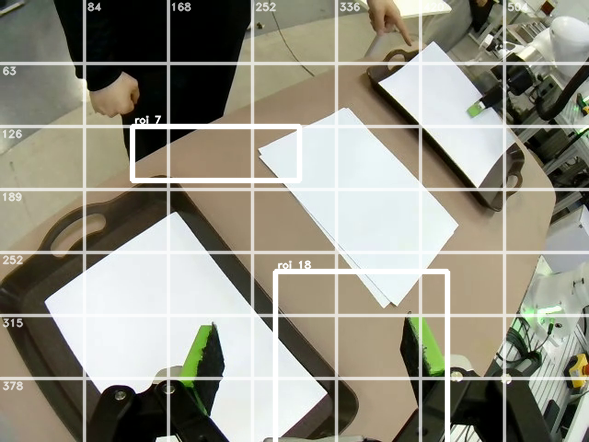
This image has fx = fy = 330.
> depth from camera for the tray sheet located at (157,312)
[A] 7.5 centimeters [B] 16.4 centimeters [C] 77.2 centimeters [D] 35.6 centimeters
D
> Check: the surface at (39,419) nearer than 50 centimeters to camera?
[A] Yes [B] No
A
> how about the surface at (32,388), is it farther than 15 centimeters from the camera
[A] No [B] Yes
B
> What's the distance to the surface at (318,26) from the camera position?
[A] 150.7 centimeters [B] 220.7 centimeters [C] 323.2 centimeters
B
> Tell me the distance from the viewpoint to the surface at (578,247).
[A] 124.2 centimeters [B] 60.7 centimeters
A
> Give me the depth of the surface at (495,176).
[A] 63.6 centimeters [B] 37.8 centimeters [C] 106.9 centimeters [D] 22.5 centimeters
A
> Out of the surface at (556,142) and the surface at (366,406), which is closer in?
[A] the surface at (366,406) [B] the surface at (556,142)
A
